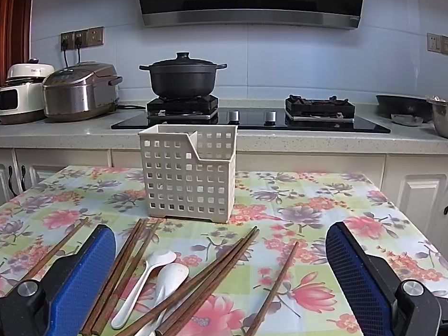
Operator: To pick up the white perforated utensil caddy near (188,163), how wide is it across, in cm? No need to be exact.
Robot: 15
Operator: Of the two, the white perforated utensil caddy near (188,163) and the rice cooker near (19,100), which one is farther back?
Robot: rice cooker
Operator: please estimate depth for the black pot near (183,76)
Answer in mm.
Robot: 913
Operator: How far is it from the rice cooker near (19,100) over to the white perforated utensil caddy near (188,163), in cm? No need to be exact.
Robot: 96
